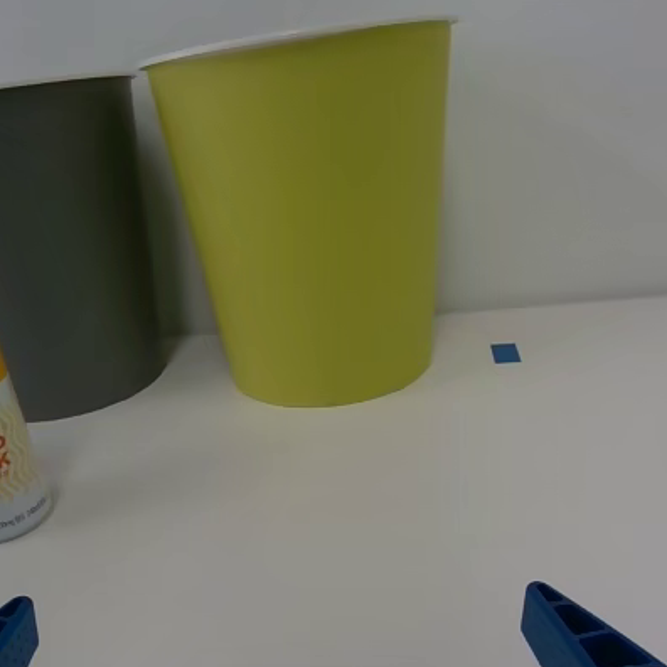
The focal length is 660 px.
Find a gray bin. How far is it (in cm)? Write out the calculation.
Location: (48, 208)
Opposite edges: (0, 89), (35, 420)
Span in the image = √((35 − 0)² + (420 − 89)²) = 333 px
Physical span ≈ 23.2 cm
Depth = focal length × physical span / span in the image = 660 × 23.2 / 333 = 46.0 cm
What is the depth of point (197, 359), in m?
0.585
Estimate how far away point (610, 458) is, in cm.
36.3
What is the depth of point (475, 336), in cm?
54.6
